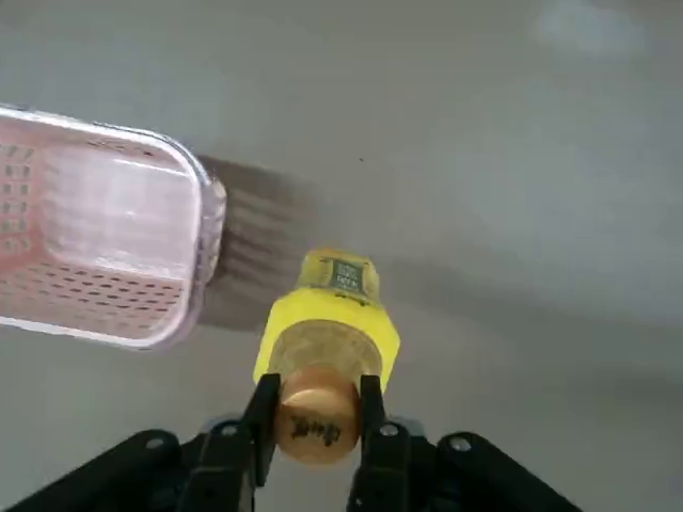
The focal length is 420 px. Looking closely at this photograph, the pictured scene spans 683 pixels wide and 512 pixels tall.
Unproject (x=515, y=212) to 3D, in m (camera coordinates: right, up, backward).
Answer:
(0.228, 0.065, -0.544)

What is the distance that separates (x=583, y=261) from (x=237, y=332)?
0.48 metres

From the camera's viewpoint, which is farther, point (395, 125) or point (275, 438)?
point (395, 125)

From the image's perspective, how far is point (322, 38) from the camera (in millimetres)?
503

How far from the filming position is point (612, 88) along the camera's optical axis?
20.49 inches

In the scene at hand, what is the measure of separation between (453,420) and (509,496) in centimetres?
55.3

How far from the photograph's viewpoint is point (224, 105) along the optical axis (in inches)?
20.19

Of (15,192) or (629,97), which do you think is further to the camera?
(629,97)

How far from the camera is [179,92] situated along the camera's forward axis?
509mm

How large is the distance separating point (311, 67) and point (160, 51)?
7.25 inches

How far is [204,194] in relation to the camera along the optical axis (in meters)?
0.36

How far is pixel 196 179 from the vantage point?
354 mm

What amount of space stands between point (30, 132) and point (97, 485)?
503 mm

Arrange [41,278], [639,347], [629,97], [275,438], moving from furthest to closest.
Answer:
[639,347] → [629,97] → [41,278] → [275,438]

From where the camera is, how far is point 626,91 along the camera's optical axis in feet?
1.71

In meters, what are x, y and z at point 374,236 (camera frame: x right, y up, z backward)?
(0.040, 0.034, -0.545)

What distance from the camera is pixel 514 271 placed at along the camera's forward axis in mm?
557
